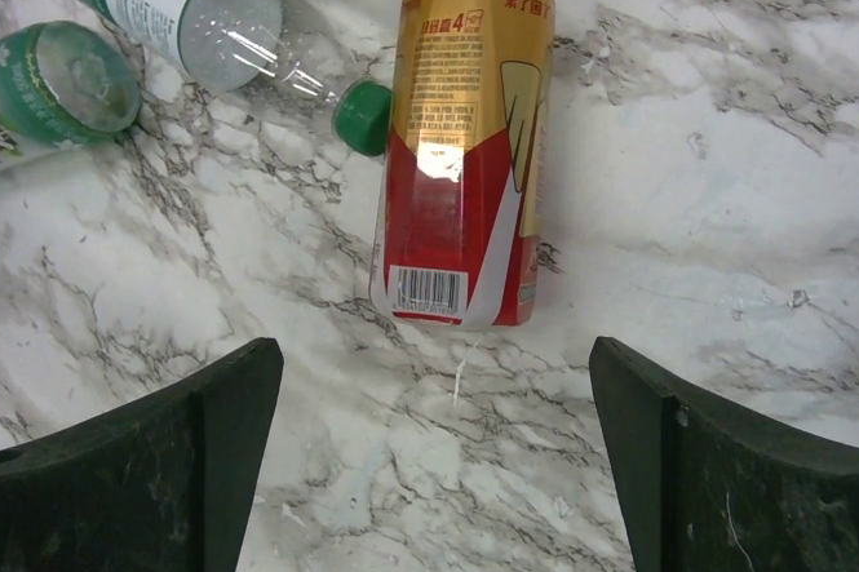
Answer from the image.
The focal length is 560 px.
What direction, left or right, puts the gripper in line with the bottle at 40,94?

left

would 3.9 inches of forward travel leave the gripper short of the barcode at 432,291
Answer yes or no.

no

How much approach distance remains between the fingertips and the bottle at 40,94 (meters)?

about 0.174 meters

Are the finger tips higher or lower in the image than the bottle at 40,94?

lower

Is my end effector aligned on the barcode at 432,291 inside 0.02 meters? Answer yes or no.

no

